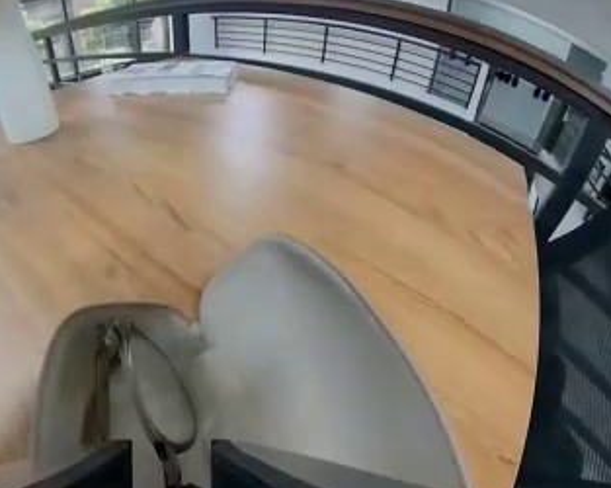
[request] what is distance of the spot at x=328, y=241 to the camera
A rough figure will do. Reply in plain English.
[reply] From where the picture was taken, the spot at x=328, y=241 is about 28 centimetres away.
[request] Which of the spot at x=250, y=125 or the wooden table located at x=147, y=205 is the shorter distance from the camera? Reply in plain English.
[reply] Looking at the spot at x=250, y=125 and the wooden table located at x=147, y=205, the camera sits closer to the wooden table located at x=147, y=205.
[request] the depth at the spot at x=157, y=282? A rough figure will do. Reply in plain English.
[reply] Relative to the camera, the spot at x=157, y=282 sits at a depth of 19 centimetres.
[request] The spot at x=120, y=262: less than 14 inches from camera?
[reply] yes
